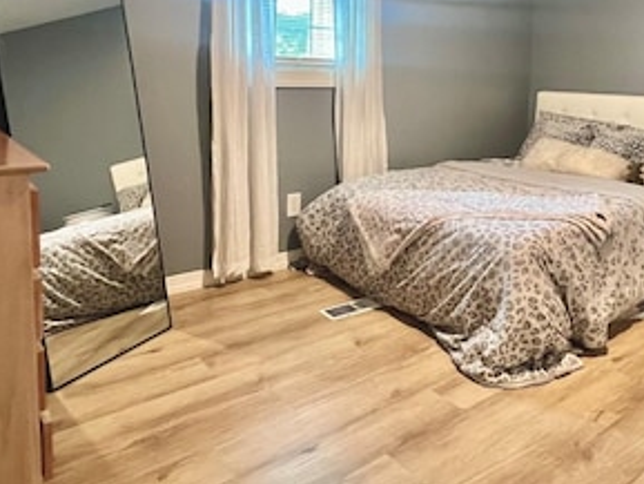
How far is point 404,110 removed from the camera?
3501 mm

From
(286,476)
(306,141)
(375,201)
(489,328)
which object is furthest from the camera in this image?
(306,141)

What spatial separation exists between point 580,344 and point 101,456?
1.69 m

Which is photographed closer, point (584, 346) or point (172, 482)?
point (172, 482)

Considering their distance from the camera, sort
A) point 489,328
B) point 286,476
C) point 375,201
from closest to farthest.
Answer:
point 286,476, point 489,328, point 375,201

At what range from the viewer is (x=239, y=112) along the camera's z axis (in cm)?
285

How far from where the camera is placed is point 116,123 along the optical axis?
8.02ft

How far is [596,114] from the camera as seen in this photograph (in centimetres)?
358

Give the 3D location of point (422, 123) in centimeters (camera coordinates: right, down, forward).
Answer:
(70, -81, 361)

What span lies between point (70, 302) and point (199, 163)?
34.9 inches

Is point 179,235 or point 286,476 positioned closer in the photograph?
point 286,476

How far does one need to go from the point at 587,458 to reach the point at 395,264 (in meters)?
1.11

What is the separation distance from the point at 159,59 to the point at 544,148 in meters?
2.27

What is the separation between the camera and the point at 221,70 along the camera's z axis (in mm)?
2750

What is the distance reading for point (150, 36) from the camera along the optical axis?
2.63 metres

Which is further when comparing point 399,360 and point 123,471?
point 399,360

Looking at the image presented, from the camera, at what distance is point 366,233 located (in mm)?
2672

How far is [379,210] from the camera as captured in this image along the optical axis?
2617 millimetres

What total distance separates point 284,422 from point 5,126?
141cm

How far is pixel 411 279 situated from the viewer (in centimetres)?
244

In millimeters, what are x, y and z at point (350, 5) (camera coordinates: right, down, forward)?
(175, -1369, 3022)

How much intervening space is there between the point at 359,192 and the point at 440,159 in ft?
4.00

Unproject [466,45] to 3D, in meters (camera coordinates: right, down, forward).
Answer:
(1.04, -1.40, 3.66)
